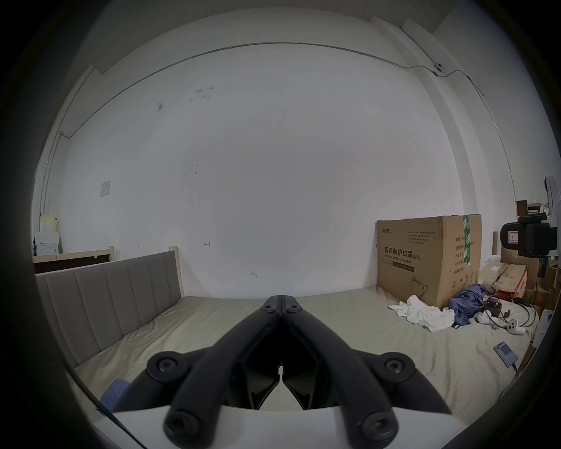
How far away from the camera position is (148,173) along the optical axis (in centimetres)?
113.1

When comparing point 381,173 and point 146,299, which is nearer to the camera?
point 146,299

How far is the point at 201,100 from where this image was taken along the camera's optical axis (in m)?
1.150

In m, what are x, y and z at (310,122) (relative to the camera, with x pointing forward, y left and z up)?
(1.140, -0.236, 0.811)

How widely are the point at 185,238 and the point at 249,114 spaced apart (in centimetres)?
111.1

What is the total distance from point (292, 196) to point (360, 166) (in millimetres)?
590

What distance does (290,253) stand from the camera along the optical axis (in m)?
1.121

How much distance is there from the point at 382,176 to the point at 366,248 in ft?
1.944

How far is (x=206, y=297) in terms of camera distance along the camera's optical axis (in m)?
1.101

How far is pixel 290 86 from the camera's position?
1.149m

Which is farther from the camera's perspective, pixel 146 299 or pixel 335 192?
pixel 335 192

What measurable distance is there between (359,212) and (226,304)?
113.6 cm

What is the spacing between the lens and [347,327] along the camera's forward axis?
2.094ft

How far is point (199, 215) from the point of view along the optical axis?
1.126 metres

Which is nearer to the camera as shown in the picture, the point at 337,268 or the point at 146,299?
the point at 146,299

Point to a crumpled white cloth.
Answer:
(424, 316)

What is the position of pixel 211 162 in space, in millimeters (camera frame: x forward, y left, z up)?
(1135, 531, 481)

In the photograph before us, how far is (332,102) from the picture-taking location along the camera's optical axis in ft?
3.746
